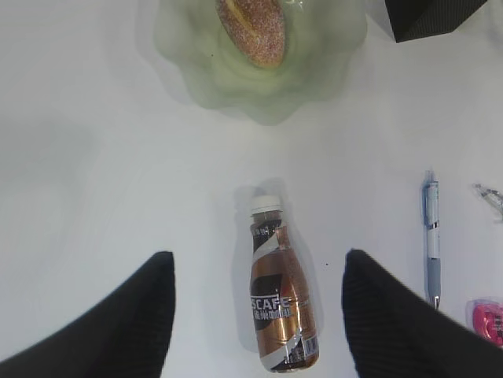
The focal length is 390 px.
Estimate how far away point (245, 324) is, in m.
0.410
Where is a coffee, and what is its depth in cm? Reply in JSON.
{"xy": [282, 295], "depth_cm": 36.1}
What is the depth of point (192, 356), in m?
0.404
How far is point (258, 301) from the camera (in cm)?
36.7
